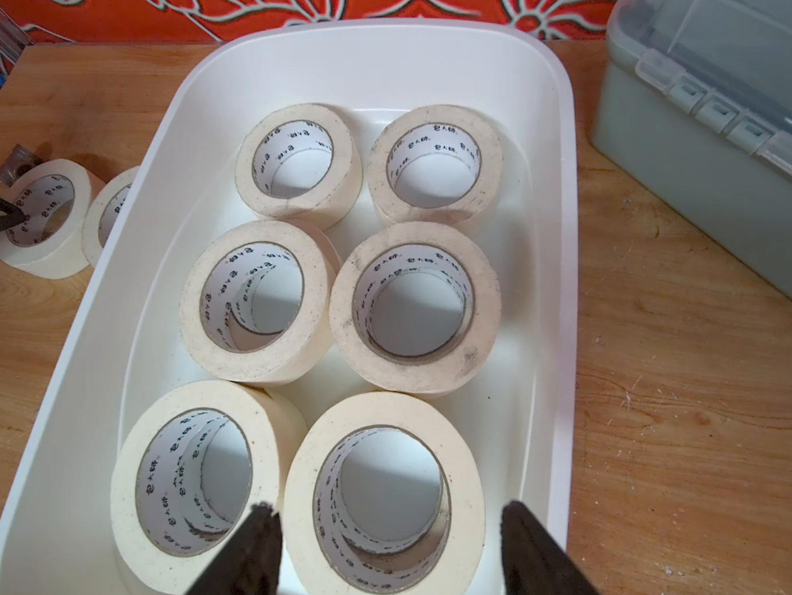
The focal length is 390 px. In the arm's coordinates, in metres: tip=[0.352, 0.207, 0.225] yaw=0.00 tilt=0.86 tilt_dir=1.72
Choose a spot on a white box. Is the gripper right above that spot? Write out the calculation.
White box: pixel (558, 326)
Going straight down, the gripper lands at: (437, 490)
Offset right in the picture ≈ 0.077 m
Offset up in the picture ≈ 0.084 m
Picture right, in the arm's axes = (cos(yaw), sin(yaw)) = (cos(0.00), sin(0.00)) = (1.000, 0.000)
Picture up, in the arm's axes = (-sin(yaw), cos(yaw)) = (0.000, 1.000)
Move = offset right × picture right + offset up × picture up = 0.077 × (1.000, 0.000) + 0.084 × (0.000, 1.000) = (0.077, 0.084) m
Goal = tip + move = (0.352, 0.207) + (0.077, 0.084) = (0.429, 0.291) m
Length of the move = √(0.077² + 0.084²) = 0.114 m
Lined up (within 0.02 m)? 0.114 ≥ 0.02, so no
